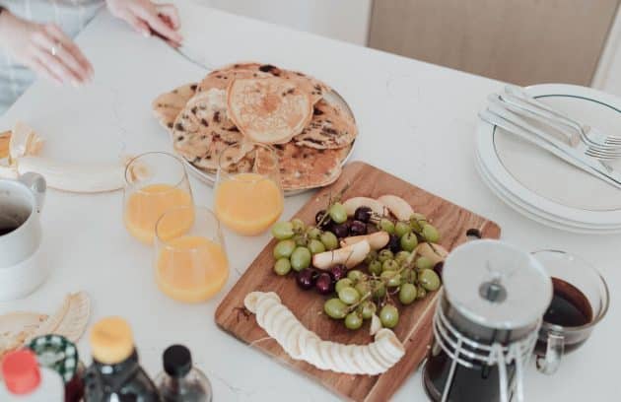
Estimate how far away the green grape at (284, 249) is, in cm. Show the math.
Edge pixels: (273, 248), (295, 248)
Physical size ≈ 3.3 cm
Apparent size = 295 - 273 = 22 px
Focal length ≈ 690 px
Distance = focal length × physical size / apparent size = 690 × 3.3 / 22 = 103.5 cm
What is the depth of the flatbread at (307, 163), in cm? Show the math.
Edge pixels: (275, 156), (349, 149)
Physical size ≈ 13.2 cm
Apparent size = √((349 - 275)² + (156 - 149)²) = 74 px
Distance = focal length × physical size / apparent size = 690 × 13.2 / 74 = 123.1 cm
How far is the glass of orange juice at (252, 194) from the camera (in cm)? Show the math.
Edge pixels: (248, 141), (248, 236)
Physical size ≈ 15.4 cm
Apparent size = 236 - 141 = 95 px
Distance = focal length × physical size / apparent size = 690 × 15.4 / 95 = 111.9 cm
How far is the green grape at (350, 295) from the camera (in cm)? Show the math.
Edge pixels: (337, 295), (359, 295)
Physical size ≈ 3.1 cm
Apparent size = 359 - 337 = 22 px
Distance = focal length × physical size / apparent size = 690 × 3.1 / 22 = 97.2 cm
